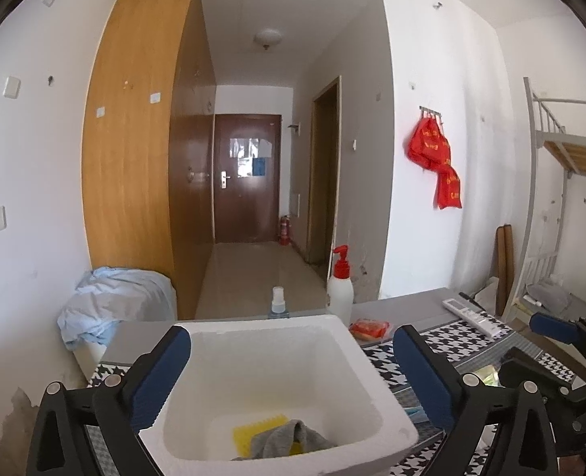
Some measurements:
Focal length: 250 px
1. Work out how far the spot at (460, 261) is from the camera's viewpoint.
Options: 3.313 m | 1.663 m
1.663 m
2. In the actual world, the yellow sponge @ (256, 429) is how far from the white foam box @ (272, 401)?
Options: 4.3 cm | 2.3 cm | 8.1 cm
4.3 cm
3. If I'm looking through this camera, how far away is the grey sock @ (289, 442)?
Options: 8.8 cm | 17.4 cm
17.4 cm
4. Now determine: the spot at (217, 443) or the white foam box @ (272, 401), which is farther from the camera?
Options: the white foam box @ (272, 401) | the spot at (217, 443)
the white foam box @ (272, 401)
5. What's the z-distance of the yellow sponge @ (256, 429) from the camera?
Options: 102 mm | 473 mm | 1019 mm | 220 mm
220 mm
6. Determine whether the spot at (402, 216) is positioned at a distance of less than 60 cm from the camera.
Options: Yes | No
No
